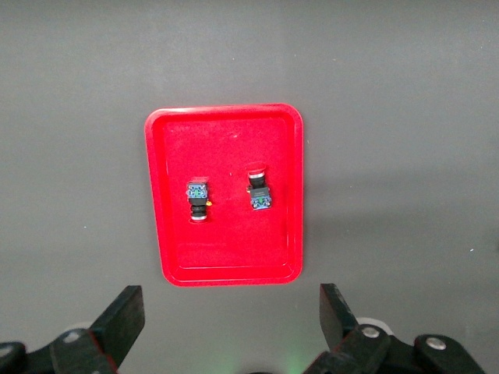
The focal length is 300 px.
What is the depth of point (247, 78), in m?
0.510
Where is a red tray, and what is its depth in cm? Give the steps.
Position in the image: (243, 245)
Endpoints: (223, 106), (230, 284)
Size in the image = sqrt((230 - 223)^2 + (284 - 106)^2) = 178 px
Physical size ≈ 33.3 cm
Depth = focal length * physical size / size in the image = 300 * 33.3 / 178 = 56.1 cm
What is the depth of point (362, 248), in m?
0.590
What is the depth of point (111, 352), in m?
0.118
